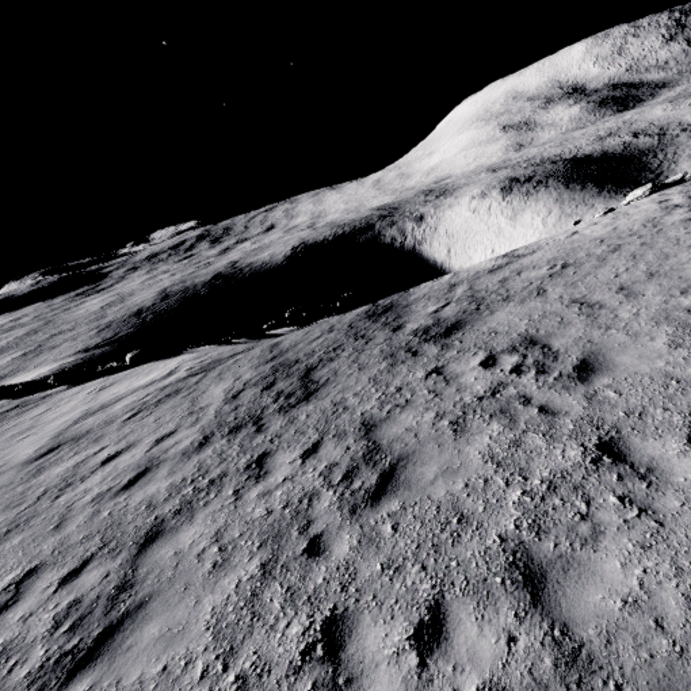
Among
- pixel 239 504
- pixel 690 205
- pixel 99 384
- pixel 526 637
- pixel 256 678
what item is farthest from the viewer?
pixel 99 384

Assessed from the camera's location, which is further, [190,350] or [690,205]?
[190,350]

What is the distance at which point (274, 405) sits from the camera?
34.8ft

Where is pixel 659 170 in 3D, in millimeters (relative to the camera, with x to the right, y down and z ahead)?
(55569, -31097, 74350)

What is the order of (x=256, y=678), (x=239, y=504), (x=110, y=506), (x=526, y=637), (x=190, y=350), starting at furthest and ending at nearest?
(x=190, y=350)
(x=110, y=506)
(x=239, y=504)
(x=256, y=678)
(x=526, y=637)

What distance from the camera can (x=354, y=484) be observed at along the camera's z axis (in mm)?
6840

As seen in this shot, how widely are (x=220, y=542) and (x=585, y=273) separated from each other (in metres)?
11.5

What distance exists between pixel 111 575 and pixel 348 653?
424 cm

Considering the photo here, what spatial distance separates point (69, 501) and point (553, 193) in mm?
86922

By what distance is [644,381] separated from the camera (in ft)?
22.4

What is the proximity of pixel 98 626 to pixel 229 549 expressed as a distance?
1791 millimetres

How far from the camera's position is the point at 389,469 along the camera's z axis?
6894 mm

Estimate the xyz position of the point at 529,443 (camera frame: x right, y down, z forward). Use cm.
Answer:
(269, 143, 639)

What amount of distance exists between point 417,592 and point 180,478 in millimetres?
5667

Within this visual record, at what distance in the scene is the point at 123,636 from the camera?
5.59 m

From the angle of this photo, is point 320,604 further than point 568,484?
No

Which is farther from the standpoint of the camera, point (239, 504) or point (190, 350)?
point (190, 350)

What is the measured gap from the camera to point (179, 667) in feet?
16.2

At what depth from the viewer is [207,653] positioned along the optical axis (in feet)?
16.3

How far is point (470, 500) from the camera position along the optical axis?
226 inches

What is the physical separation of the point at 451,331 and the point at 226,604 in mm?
8061

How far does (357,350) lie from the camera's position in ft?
40.5

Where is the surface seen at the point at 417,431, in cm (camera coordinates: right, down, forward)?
(127, 148, 761)
